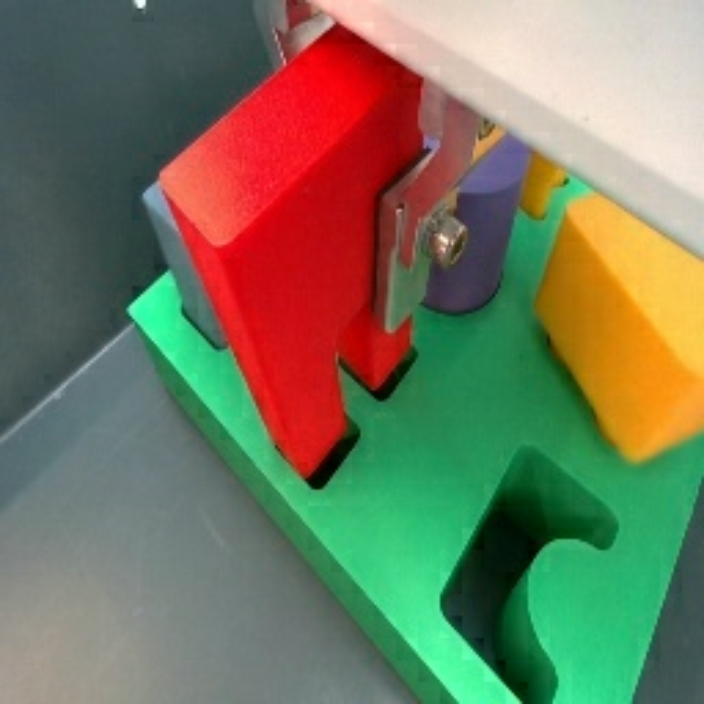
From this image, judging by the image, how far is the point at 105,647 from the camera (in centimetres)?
18.6

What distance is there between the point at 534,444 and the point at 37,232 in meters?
0.255

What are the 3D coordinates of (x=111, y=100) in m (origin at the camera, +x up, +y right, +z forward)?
(0.104, -0.128, 0.234)

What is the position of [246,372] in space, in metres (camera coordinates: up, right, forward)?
(-0.005, -0.031, 0.138)

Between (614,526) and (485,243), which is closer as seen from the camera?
(614,526)

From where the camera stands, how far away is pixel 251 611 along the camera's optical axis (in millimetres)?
190

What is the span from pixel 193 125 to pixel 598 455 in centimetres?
26.0

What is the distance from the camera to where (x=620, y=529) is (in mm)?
150

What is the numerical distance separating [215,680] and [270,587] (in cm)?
3.5

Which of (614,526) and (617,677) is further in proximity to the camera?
(614,526)

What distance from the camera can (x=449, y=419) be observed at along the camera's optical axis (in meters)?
0.174

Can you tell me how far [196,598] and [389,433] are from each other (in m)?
0.106

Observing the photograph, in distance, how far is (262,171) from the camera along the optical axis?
0.099 metres

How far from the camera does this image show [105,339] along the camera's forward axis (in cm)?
26.4

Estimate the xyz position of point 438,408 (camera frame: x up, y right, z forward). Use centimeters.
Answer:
(-1.7, 3.9, 17.7)

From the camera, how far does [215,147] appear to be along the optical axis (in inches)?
4.12

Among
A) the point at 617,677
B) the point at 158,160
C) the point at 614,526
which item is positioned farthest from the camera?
the point at 158,160

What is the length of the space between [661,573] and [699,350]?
0.196ft

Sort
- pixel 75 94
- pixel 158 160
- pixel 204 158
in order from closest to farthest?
1. pixel 204 158
2. pixel 75 94
3. pixel 158 160

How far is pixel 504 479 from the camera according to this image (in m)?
0.167

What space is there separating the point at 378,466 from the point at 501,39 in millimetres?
121

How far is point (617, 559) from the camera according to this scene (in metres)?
0.145

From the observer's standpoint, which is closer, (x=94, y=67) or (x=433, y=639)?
(x=433, y=639)
